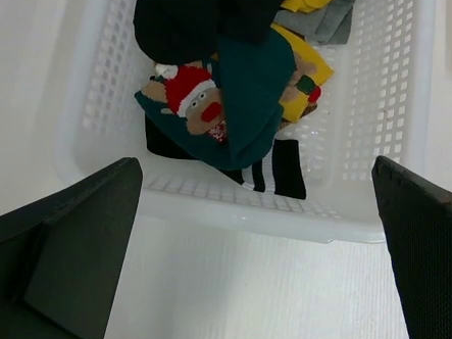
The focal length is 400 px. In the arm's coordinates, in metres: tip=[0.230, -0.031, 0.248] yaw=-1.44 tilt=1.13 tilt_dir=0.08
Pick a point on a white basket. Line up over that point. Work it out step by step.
White basket: at (397, 127)
Where the gripper would land: (232, 193)
Gap right in the image ≈ 0.129 m
Gap up in the image ≈ 0.051 m
Image right, in the arm's axes = (cos(yaw), sin(yaw)) = (cos(-1.44), sin(-1.44)) = (0.130, -0.991)
Image up, in the arm's axes = (-sin(yaw), cos(yaw)) = (0.991, 0.130)
Move = gap right × image right + gap up × image up = 0.129 × (0.130, -0.991) + 0.051 × (0.991, 0.130) = (0.067, -0.121) m
Goal = tip + move = (0.230, -0.031) + (0.067, -0.121) = (0.297, -0.152) m
Distance to move = √(0.067² + (-0.121)²) = 0.138 m
Lined up already (within 0.02 m)? 0.138 ≥ 0.02, so no
